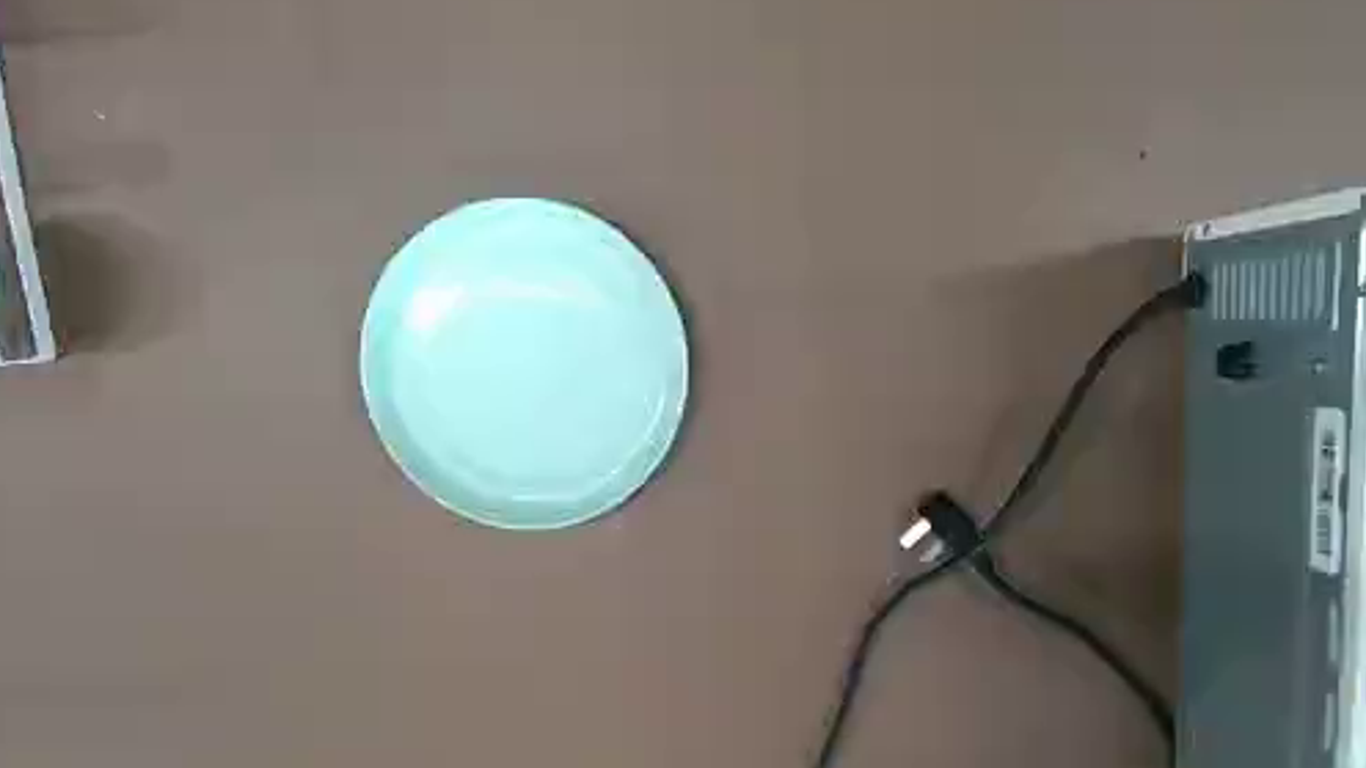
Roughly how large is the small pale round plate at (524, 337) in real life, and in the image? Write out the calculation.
Real span ~ 18.7 cm
Edges: (524, 199), (524, 529)
Span in the image = 529 - 199 = 330 px
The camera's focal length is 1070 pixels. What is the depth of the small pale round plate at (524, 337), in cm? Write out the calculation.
Distance from the camera = focal length * real span / span in the image = 1070 * 18.7 / 330 = 60.6 cm
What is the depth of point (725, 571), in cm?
64.1
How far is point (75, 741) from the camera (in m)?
0.666
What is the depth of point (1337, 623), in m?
0.442
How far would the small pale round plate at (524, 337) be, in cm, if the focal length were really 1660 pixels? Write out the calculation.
Distance from the camera = focal length * real span / span in the image = 1660 * 18.7 / 330 = 94.1 cm
